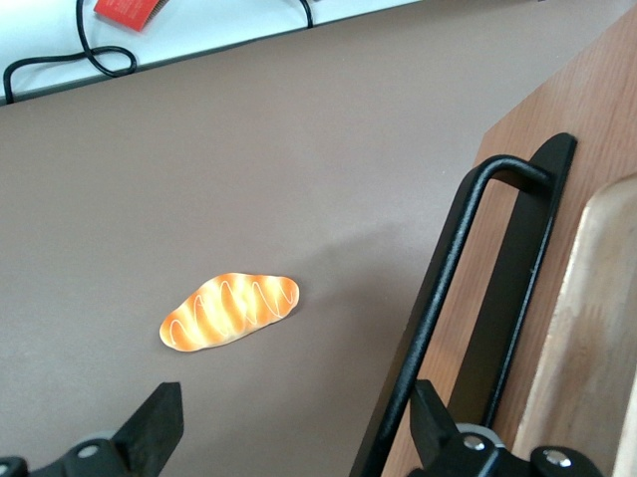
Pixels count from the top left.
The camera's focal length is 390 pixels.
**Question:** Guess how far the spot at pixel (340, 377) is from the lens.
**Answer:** 15.1 inches

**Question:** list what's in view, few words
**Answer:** toy bread, black handle, wooden panel, black cable, red tag, gripper fingers

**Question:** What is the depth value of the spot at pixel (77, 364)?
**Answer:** 14.2 inches

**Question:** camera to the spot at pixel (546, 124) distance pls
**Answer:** 7.6 inches

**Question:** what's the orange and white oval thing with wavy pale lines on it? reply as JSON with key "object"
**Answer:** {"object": "toy bread roll"}

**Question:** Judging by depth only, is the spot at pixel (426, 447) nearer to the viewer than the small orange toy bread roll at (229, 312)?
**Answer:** Yep

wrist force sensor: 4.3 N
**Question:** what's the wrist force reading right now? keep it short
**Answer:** 4.3 N

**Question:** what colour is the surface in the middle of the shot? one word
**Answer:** grey

